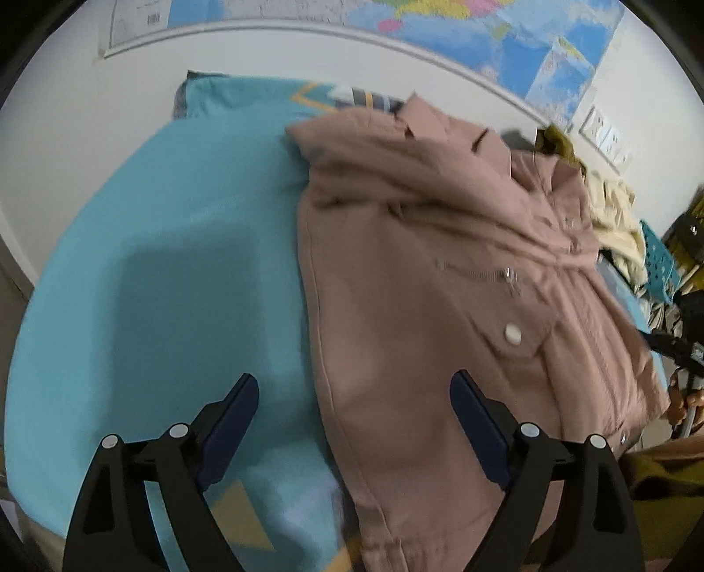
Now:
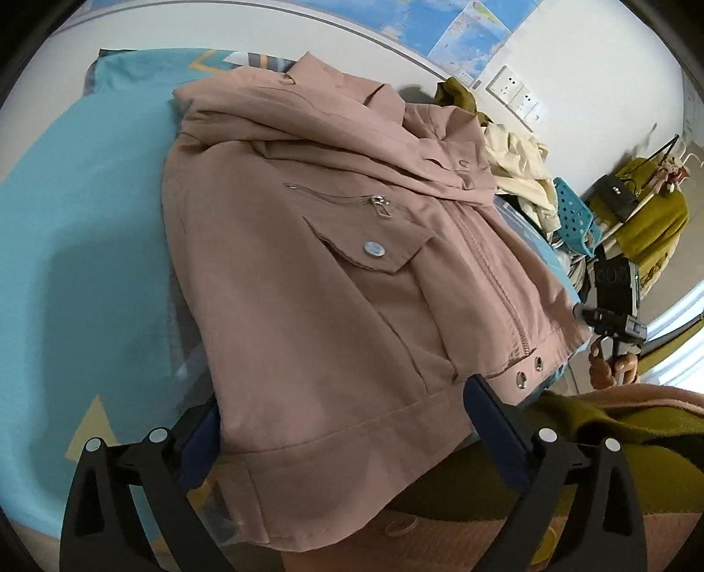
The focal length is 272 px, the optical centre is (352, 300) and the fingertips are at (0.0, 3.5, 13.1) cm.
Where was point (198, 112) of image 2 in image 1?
[330, 164]
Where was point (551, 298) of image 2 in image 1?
[641, 368]
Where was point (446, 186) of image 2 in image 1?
[559, 252]
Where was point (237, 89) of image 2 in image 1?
[363, 139]
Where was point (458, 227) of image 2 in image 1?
[570, 298]
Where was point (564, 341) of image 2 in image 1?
[646, 411]
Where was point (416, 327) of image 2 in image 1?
[544, 413]
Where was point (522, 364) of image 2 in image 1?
[612, 438]
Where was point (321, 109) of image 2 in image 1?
[448, 167]
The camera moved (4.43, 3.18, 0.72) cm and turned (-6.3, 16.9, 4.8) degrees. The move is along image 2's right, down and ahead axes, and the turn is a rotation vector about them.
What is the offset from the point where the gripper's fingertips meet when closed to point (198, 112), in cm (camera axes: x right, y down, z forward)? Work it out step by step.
Match in image 1: (330, 164)
Lens distortion: too large to triangulate
Depth ≈ 15.1 cm
Right of the camera ≈ -12.3 cm
Down from the camera ≈ -15.0 cm
Offset = (right, down, depth) - fingertips = (-12.3, -15.0, 15.1) - (0.0, 3.5, 13.1) = (-12.3, -18.5, 2.0) cm
Would closing now pinch that exact spot? no
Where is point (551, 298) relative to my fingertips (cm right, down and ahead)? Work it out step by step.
Match in image 1: (641, 368)
Lens distortion: too large to triangulate
Depth ≈ 25.7 cm
Right of the camera ≈ 23.5 cm
Down from the camera ≈ -0.2 cm
Offset = (right, down, depth) - fingertips = (23.5, -0.2, 25.7) - (0.0, 3.5, 13.1) = (23.5, -3.7, 12.6) cm
Would closing now pinch that exact spot? no
